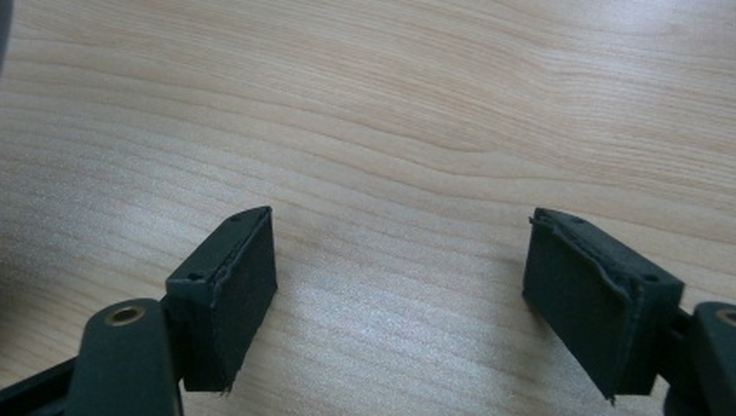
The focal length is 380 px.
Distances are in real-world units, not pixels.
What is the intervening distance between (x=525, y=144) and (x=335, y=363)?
0.094m

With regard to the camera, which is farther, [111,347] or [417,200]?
[417,200]

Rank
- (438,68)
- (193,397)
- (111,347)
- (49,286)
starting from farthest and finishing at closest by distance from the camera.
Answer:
(438,68) → (49,286) → (193,397) → (111,347)

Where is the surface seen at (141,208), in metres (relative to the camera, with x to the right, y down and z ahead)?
(-0.071, 0.000, 0.118)

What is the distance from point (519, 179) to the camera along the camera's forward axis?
123 mm

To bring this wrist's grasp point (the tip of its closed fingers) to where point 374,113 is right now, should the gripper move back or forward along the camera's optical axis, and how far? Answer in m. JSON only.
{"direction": "forward", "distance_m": 0.024}

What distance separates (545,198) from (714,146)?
0.065 metres

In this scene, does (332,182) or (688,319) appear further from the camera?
(332,182)

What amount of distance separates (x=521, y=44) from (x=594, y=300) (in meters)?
0.123

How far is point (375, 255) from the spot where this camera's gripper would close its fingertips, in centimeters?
1.0

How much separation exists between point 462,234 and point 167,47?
140 mm

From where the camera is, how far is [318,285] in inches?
4.22

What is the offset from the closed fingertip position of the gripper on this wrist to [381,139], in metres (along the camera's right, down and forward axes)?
(-0.004, -0.030, 0.019)

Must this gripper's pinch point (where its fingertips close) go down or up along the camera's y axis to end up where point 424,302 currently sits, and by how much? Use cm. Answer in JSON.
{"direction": "down", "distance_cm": 2.0}

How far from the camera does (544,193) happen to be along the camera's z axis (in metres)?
0.120

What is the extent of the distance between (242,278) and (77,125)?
10.9cm

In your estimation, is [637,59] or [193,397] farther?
[637,59]

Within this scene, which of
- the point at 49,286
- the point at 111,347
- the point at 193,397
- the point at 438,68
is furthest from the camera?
the point at 438,68

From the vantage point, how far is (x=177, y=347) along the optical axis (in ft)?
0.202

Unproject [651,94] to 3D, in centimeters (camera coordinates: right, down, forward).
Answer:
(10.7, -4.3, 14.0)

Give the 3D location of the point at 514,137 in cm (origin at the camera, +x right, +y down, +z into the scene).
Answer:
(5.1, -2.4, 13.1)

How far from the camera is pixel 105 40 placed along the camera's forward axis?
0.156 metres

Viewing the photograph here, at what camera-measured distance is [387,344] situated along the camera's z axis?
3.92 inches

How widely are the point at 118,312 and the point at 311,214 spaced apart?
0.063 m

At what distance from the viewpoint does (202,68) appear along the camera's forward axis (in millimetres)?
148

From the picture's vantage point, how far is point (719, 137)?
0.428 feet

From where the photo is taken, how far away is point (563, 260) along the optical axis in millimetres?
77
